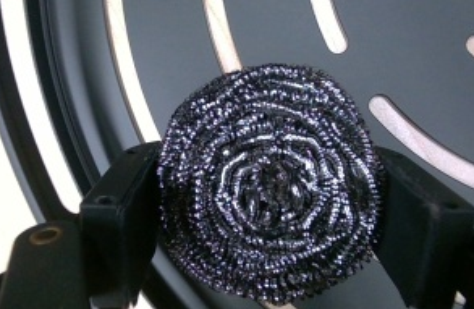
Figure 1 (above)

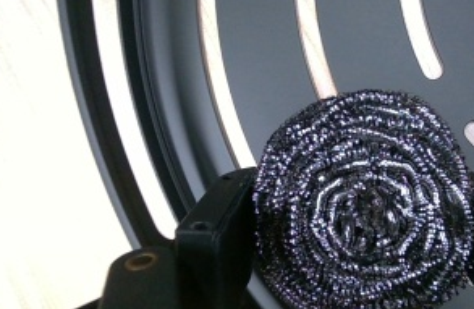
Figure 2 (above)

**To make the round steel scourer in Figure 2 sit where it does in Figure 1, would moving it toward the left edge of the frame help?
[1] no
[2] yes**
2

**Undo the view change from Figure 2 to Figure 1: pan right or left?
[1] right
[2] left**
2

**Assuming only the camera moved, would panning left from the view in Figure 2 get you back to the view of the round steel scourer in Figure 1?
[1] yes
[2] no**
2

